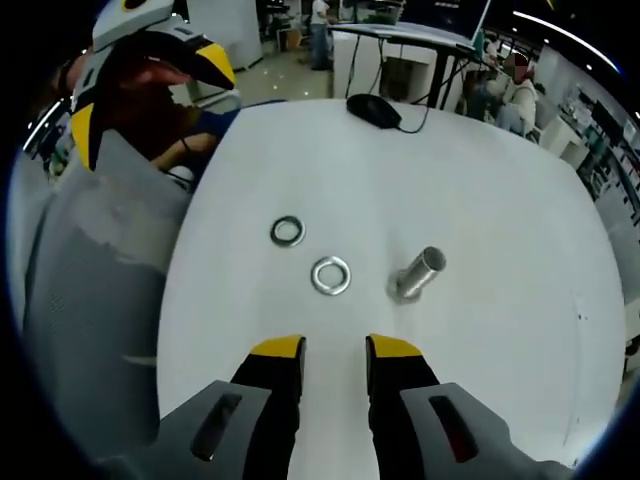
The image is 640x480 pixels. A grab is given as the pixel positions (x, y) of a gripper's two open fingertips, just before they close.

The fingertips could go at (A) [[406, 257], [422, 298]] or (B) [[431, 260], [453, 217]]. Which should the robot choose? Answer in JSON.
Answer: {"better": "A", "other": "misses"}

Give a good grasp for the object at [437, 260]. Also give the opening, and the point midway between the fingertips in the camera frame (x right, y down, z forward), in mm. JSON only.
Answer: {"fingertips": [[399, 256], [435, 295]], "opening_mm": 42, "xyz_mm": [67, 24, 149]}

